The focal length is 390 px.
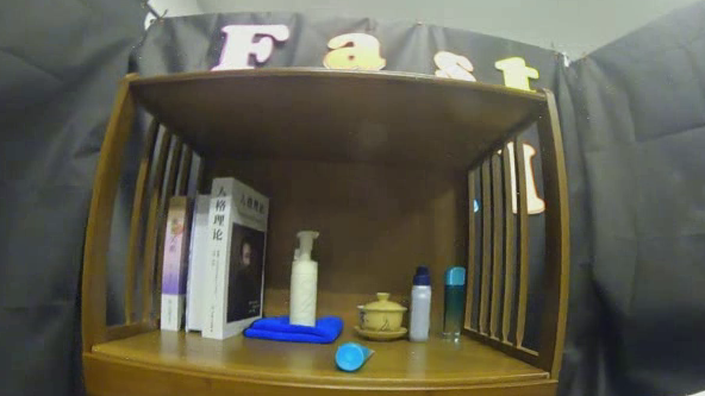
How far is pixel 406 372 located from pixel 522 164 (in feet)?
1.200

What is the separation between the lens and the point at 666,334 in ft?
2.666

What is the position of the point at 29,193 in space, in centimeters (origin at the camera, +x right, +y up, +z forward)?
(-86.8, 6.5, 79.3)

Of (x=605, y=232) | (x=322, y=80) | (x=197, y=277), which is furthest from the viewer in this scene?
(x=605, y=232)

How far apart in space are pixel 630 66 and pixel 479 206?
1075 mm

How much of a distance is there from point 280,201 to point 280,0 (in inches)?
55.02

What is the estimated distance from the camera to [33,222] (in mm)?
789

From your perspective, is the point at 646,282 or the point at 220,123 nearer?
the point at 220,123

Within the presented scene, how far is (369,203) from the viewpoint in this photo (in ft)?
2.533

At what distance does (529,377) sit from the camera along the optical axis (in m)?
0.357

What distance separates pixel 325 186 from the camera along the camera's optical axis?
2.546 ft

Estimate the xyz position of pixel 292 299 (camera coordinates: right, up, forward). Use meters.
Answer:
(-0.100, -0.190, 0.619)

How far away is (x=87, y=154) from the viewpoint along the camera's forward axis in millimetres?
1014

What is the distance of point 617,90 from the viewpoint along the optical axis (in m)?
1.177

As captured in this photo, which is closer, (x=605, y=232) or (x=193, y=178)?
(x=193, y=178)

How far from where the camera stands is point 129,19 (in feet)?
3.904

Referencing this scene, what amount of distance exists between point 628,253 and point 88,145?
1763mm
